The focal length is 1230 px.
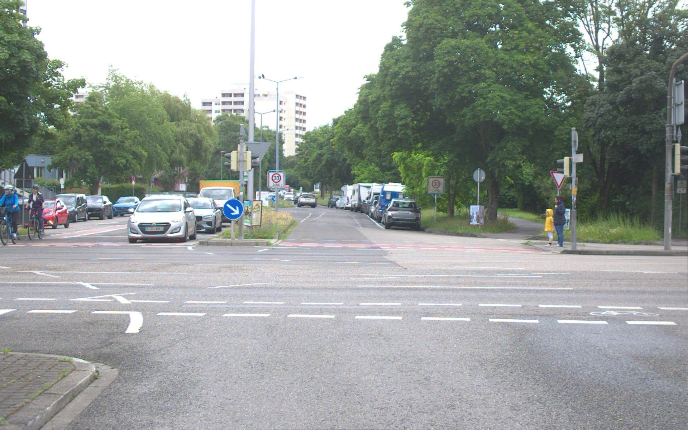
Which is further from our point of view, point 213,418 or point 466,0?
point 466,0

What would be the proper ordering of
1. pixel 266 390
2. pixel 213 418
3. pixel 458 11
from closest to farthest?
pixel 213 418, pixel 266 390, pixel 458 11

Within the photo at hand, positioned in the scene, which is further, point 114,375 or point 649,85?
point 649,85

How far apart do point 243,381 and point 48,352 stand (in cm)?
226

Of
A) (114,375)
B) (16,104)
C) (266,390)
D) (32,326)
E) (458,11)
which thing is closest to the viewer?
(266,390)

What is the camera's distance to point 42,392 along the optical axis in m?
8.30

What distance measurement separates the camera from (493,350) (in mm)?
10637

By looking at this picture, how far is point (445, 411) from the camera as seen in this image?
26.2ft

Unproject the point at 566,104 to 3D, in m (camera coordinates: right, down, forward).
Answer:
(11.18, -5.26, 61.06)

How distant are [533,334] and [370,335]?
5.14 feet

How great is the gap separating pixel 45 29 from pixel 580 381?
36418 mm

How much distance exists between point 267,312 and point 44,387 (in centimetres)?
519

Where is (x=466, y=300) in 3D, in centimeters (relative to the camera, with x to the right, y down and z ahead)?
(160, 114, 1583)

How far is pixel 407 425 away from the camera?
759 cm

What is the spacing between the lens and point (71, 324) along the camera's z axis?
1224 cm

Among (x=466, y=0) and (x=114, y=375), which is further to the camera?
(x=466, y=0)

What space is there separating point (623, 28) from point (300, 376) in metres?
52.2

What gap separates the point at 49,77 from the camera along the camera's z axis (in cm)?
4190

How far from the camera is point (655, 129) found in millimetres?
52188

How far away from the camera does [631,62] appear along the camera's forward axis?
53.2 m

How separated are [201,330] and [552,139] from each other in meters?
46.2

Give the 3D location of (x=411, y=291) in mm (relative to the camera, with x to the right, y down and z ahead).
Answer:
(972, 1129, 17208)

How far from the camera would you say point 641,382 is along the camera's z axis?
9.11m
